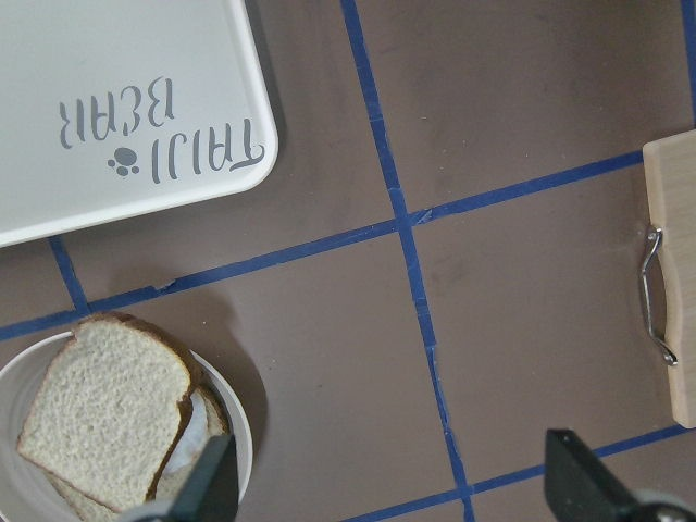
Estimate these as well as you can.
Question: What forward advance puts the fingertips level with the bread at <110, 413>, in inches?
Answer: ~7.1in

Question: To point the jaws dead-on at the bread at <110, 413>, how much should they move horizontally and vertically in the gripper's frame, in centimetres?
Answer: left: 17.7cm, down: 6.8cm

